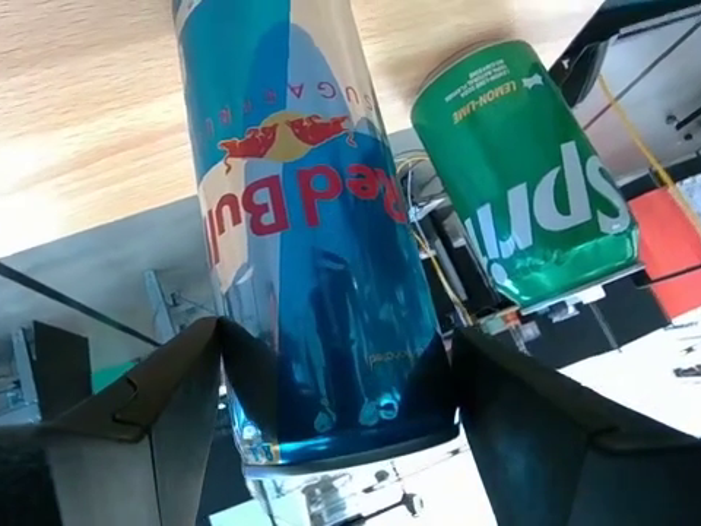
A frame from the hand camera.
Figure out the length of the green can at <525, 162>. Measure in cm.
Lengthwise, the green can at <525, 162> comes in at around 11.5 centimeters.
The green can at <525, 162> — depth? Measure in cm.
Along the camera's viewing axis, the green can at <525, 162> is 20.1 centimeters out.
